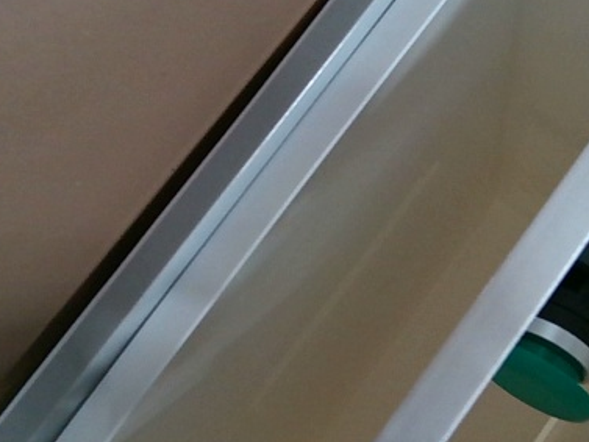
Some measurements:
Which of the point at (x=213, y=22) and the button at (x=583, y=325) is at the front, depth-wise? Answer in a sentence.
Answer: The closer one is the point at (x=213, y=22).
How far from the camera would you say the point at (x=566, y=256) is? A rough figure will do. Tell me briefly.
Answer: 0.14m.
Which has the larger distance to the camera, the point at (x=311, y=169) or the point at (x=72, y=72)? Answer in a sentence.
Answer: It's the point at (x=311, y=169).
